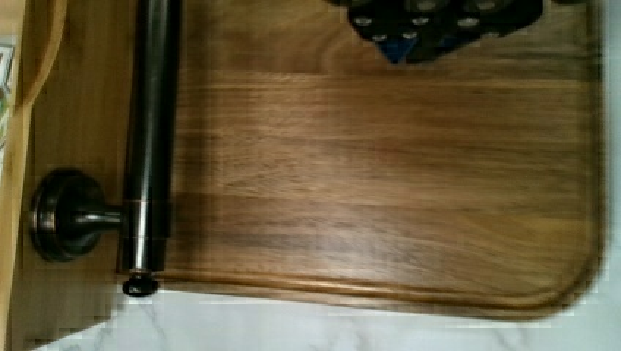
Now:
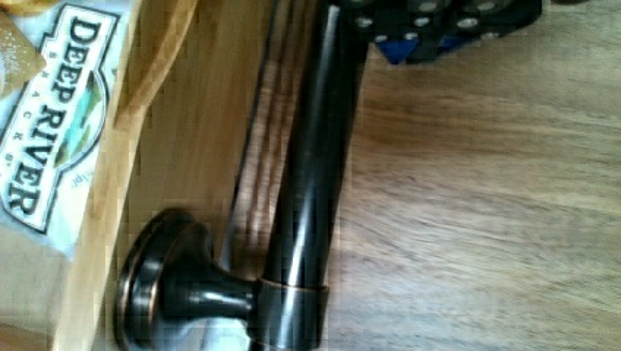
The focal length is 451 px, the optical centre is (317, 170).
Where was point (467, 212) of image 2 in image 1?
hidden
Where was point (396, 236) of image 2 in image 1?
hidden
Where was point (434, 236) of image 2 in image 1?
hidden
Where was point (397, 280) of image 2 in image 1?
hidden
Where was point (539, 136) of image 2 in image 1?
[213, 91]
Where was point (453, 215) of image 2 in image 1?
hidden
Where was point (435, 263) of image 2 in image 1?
hidden
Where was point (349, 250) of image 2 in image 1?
hidden
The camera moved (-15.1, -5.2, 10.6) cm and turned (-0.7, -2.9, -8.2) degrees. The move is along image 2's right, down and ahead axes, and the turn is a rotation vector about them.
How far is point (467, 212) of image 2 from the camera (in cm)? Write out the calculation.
Same point in image 1: hidden, so can't triangulate
Depth: about 21.2 cm
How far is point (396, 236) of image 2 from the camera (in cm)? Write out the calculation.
Same point in image 1: hidden, so can't triangulate
Depth: about 21.6 cm
